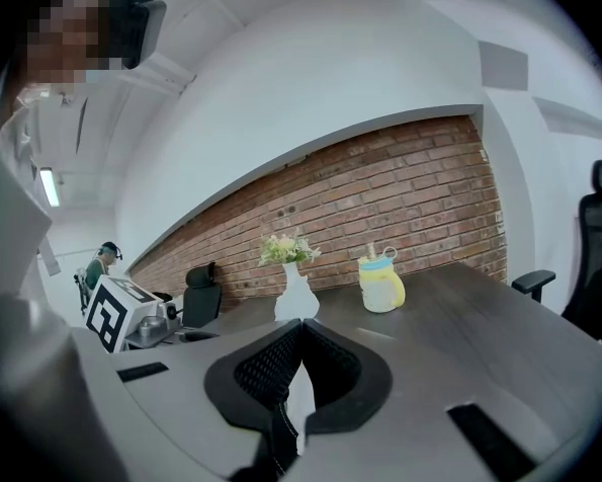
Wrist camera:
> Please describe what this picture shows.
The picture shows a wide-angle view of a dark table holding a white vase of flowers and a yellow container with a light blue top, with a gripper in the foreground, chairs nearby, a brick wall behind, and a person in the background.
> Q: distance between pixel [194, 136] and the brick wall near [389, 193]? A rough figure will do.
1314 millimeters.
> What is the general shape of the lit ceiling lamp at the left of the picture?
The lit ceiling lamp has a long, narrow, straight shape.
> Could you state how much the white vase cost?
The price of the white vase cannot be determined from the photo.
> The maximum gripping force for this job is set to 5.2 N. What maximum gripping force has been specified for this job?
The specified maximum gripping force is 5.2 N.
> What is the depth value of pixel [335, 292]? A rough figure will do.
687 millimeters.
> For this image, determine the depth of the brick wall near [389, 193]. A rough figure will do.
616 millimeters.
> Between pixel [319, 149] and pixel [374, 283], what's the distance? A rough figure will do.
666 millimeters.
